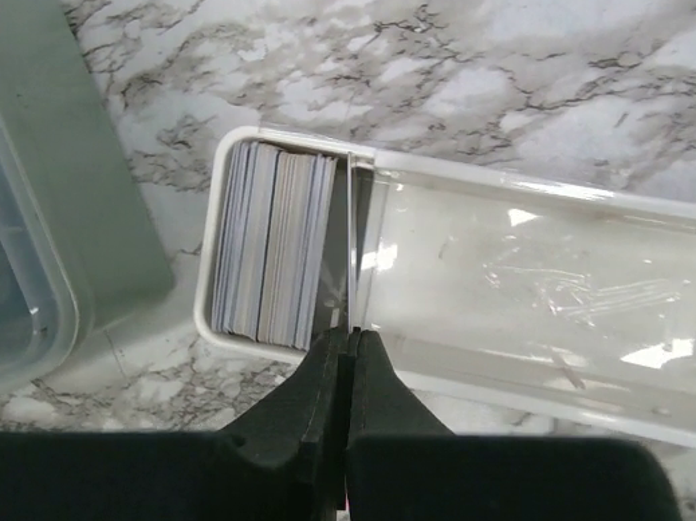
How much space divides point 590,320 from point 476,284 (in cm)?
6.0

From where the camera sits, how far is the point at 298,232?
0.229 m

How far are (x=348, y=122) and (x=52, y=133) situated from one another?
0.448 ft

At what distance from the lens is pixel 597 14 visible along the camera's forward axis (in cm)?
25.4

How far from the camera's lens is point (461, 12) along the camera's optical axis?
266mm

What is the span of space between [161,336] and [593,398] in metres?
0.237

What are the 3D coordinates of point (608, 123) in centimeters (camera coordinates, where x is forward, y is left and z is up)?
(25.7, -13.0, 6.8)

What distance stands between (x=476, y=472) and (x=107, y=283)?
0.737 ft

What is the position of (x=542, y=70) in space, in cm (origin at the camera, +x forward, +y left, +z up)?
(26.1, -9.8, 9.6)

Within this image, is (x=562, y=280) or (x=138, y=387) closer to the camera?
(x=562, y=280)

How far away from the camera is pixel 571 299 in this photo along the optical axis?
25.9cm

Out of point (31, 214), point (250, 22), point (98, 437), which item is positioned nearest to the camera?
point (98, 437)

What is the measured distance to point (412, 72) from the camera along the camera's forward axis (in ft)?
0.894

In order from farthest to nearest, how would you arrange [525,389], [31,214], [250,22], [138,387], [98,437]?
[138,387] → [250,22] → [525,389] → [31,214] → [98,437]

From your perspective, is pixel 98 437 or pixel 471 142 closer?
pixel 98 437

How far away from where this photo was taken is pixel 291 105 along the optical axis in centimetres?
28.5

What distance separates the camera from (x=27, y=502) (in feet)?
0.103

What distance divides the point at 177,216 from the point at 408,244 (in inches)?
5.15

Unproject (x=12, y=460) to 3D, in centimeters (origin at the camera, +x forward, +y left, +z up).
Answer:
(3.3, 2.1, -1.2)

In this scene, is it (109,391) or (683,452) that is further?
(109,391)

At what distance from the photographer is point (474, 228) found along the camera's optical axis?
0.870ft

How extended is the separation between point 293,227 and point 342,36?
0.379 feet

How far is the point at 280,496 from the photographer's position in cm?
4.6
